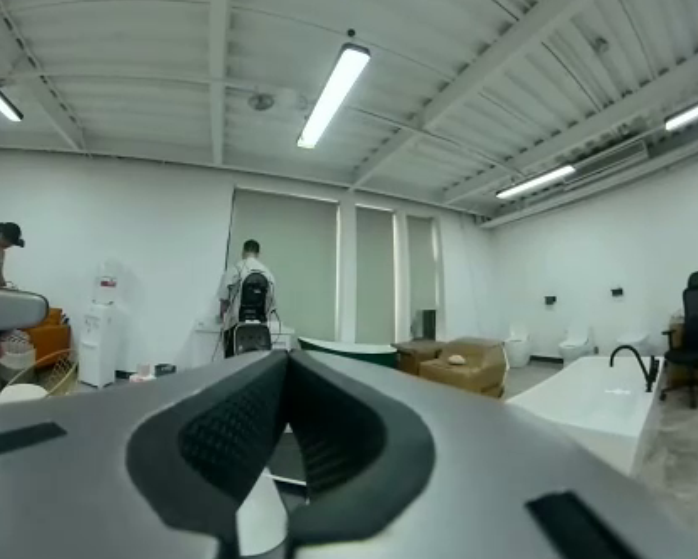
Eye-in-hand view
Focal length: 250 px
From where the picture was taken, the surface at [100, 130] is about 1.77 metres away.
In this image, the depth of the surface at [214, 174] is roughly 2.82 metres.
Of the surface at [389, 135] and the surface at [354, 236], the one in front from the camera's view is the surface at [389, 135].
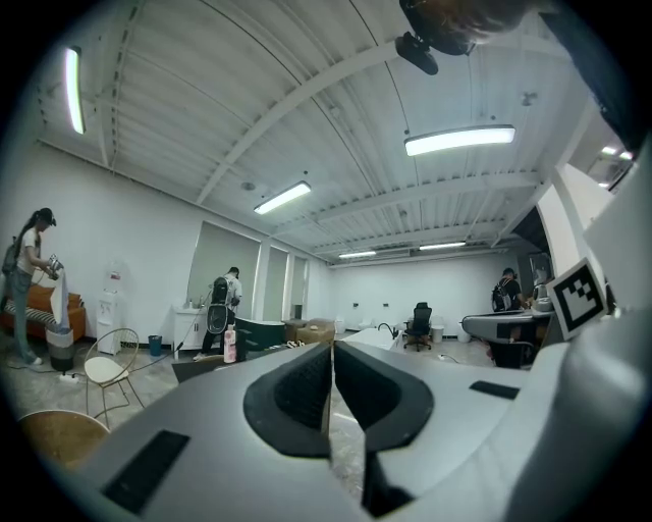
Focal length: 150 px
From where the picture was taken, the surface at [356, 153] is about 1.67 metres away.
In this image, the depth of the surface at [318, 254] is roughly 5.32 metres.
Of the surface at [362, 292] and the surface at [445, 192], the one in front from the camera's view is the surface at [445, 192].
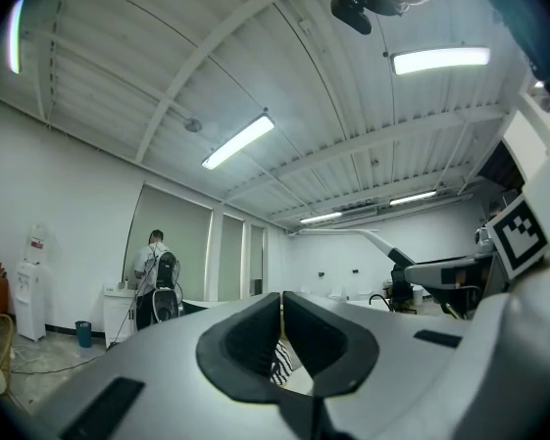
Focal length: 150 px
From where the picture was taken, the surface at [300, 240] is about 5.26 metres away.
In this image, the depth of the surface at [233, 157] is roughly 2.23 metres.
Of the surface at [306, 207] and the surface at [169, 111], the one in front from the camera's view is the surface at [169, 111].
